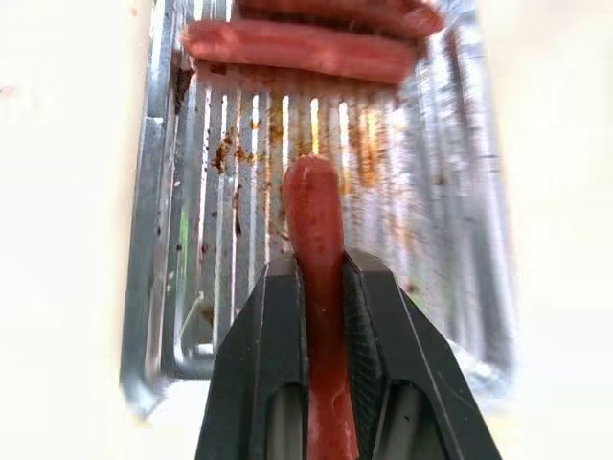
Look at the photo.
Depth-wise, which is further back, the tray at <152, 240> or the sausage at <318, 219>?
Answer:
The tray.
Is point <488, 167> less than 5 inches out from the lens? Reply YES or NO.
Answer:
NO.
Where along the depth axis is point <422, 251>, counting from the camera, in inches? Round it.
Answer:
Around 6 inches.
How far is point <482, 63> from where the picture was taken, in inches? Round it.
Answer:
Around 7 inches.
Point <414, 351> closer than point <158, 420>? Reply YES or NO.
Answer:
YES.
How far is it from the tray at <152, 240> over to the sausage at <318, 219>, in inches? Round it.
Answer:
Around 3 inches.
